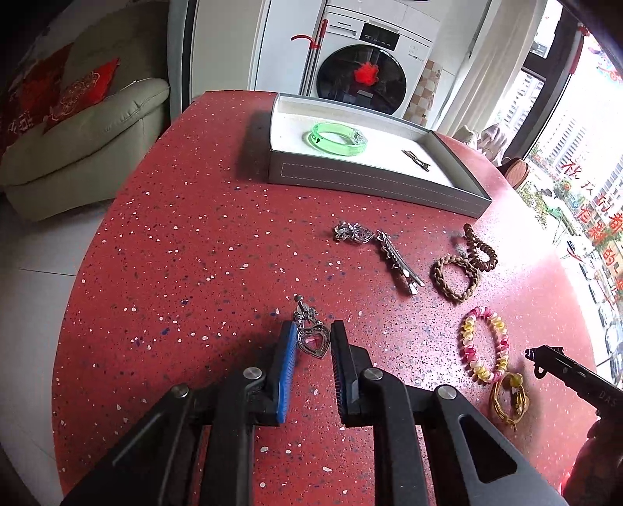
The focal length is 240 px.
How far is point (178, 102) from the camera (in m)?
0.754
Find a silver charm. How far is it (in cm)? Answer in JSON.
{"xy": [303, 315], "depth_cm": 14.9}
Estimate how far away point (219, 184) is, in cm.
20.9
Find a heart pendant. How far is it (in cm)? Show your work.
Position in the image: (314, 339)
Edge pixels: (313, 325), (313, 356)
Apparent span = 356 - 325 = 31 px
Real span ≈ 1.8 cm
Distance from the camera = focal length * real span / apparent span = 240 * 1.8 / 31 = 13.9 cm
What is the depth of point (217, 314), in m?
0.141
